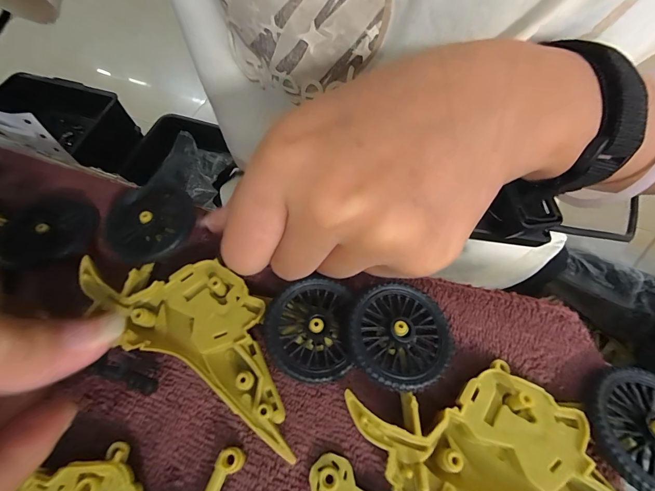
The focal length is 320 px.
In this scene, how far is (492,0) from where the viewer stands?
0.127 metres

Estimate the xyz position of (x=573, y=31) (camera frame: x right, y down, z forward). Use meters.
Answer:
(0.099, -0.086, 0.129)

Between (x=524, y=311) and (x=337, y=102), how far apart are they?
106 mm

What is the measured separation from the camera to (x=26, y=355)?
0.090 meters

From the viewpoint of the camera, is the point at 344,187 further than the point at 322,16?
No

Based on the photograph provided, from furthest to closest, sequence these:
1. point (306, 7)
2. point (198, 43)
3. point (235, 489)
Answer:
point (198, 43) > point (306, 7) > point (235, 489)

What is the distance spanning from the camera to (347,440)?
0.362 feet

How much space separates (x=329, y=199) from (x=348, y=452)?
0.284 ft

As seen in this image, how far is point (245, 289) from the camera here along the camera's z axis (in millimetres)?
125

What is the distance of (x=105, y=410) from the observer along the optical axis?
11.7 centimetres

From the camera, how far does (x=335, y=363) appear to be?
114 mm

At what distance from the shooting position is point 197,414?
0.114m

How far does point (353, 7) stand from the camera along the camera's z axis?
5.93 inches

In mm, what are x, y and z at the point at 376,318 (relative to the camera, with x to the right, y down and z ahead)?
(18, 27, 116)

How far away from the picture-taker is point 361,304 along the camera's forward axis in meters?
0.117

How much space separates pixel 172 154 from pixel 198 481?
39.22 inches

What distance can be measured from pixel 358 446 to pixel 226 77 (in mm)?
222

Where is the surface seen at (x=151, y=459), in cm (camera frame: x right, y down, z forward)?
(-6.0, 7.4, 11.0)

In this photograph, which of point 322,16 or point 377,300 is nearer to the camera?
point 377,300

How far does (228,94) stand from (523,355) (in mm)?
225

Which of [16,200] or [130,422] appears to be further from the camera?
[16,200]

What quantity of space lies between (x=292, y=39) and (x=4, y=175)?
0.166m

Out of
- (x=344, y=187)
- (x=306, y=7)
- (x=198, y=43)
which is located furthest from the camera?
(x=198, y=43)
